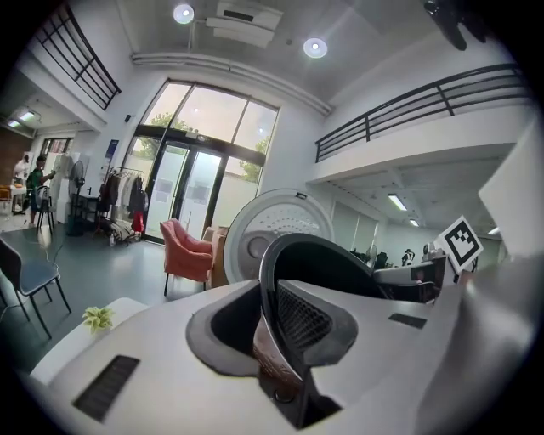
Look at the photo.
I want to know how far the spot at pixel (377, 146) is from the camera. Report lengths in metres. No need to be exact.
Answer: 1.5
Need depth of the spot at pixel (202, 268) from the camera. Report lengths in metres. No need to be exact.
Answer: 1.4
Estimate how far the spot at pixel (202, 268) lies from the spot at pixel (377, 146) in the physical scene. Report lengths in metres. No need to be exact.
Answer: 3.0
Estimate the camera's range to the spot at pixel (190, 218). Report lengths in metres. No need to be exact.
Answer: 2.7
